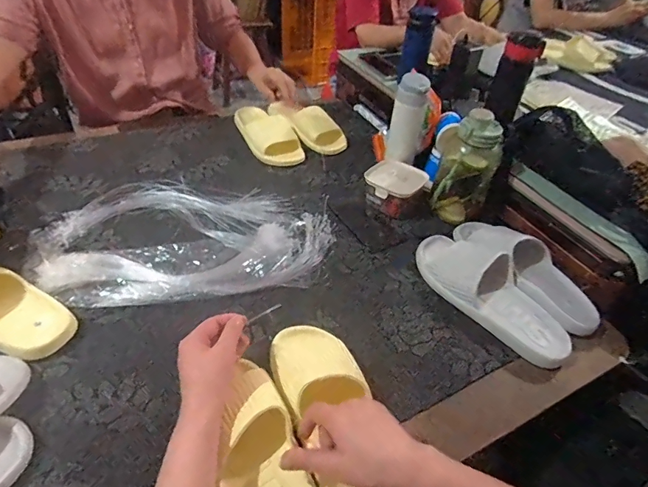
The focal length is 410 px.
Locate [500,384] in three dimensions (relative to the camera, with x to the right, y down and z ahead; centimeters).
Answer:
(24.9, 19.7, 58.1)

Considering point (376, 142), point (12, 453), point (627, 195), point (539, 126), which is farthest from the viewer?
point (376, 142)

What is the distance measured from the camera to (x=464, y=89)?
0.990 meters

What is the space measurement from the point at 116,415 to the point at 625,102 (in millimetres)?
1294

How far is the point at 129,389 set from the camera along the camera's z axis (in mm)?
539

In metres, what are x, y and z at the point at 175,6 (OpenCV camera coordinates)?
(-0.382, -0.612, 1.060)

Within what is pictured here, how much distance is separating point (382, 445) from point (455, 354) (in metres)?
0.236

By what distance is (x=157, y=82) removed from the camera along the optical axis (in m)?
1.094

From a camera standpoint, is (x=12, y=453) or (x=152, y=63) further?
(x=152, y=63)

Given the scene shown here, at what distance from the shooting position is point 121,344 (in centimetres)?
58.2

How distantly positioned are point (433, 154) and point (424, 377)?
471mm

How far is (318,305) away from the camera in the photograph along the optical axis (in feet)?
2.112

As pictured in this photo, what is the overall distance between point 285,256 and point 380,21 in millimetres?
1046

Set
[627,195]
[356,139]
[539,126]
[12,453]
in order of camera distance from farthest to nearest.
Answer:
[356,139] → [539,126] → [627,195] → [12,453]

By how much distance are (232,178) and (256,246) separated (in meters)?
0.269

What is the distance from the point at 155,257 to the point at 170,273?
50 mm

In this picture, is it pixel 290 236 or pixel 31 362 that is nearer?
pixel 31 362

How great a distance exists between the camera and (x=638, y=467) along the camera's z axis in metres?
0.802

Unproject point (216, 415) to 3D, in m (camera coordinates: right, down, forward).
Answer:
(-0.111, 0.176, 0.431)

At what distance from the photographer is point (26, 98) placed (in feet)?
4.179

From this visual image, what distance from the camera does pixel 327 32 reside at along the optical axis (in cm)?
259.8

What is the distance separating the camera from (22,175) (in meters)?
0.832
